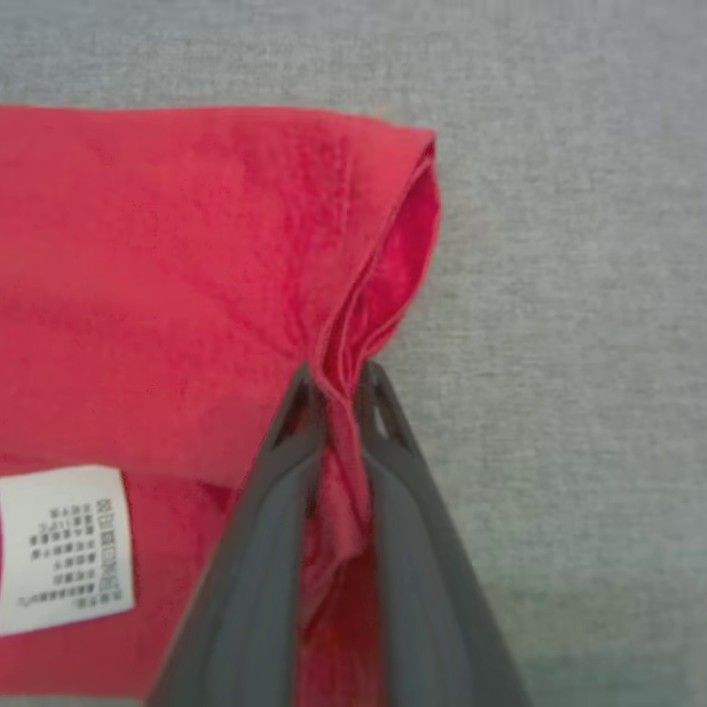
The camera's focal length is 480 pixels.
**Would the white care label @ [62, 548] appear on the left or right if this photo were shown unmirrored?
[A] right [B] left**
B

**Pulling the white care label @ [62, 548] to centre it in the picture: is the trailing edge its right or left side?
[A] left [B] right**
A

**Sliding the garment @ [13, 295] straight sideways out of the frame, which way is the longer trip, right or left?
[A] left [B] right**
B

